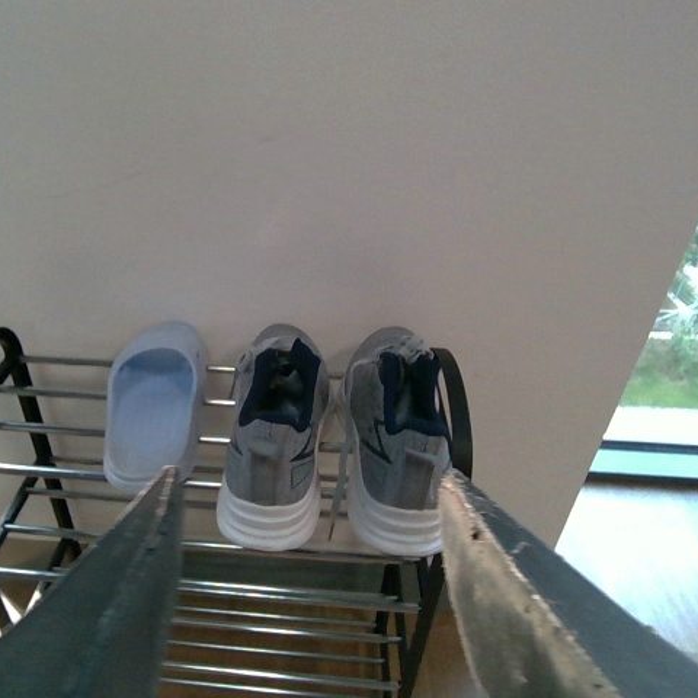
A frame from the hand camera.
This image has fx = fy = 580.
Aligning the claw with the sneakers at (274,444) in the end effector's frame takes 0.004m to the left and 0.186m down.
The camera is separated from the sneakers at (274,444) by 0.405m.
